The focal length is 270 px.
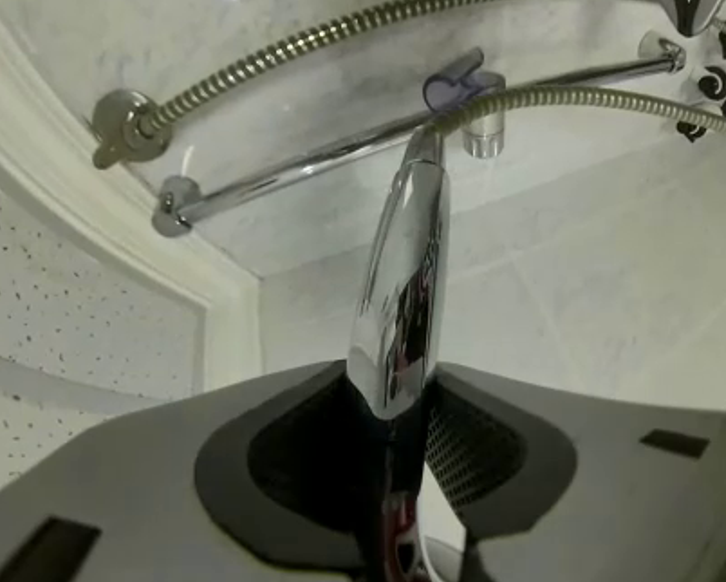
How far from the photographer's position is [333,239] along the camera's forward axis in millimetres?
407

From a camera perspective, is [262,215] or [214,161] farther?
[262,215]

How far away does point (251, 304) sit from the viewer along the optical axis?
0.431 meters

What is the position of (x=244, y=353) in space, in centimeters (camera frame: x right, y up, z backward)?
(-17.1, -9.5, -39.5)

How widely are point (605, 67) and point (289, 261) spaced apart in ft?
1.612

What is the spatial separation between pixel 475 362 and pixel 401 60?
1.137 feet

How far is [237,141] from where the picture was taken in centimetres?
22.6

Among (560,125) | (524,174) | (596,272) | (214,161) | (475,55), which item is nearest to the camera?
(475,55)

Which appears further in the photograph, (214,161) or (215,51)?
(214,161)

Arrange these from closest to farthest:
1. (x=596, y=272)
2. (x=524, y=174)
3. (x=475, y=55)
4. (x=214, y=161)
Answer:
(x=475, y=55) → (x=214, y=161) → (x=596, y=272) → (x=524, y=174)

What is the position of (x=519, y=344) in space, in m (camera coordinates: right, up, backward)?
(0.197, -0.076, -0.329)

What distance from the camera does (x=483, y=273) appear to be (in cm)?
37.1

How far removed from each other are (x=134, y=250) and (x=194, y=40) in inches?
9.20

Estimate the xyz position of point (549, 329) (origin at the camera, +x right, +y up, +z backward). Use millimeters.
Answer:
(241, -61, -322)

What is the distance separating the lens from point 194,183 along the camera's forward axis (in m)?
0.254

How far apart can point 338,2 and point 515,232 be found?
0.378 metres

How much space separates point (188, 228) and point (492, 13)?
1.137 feet

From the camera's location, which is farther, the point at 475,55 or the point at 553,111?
the point at 553,111

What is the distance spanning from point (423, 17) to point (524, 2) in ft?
0.337

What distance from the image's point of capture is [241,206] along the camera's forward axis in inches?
12.02

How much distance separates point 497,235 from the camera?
384 mm

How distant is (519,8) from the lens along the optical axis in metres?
0.136

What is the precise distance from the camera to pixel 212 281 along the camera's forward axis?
0.379m
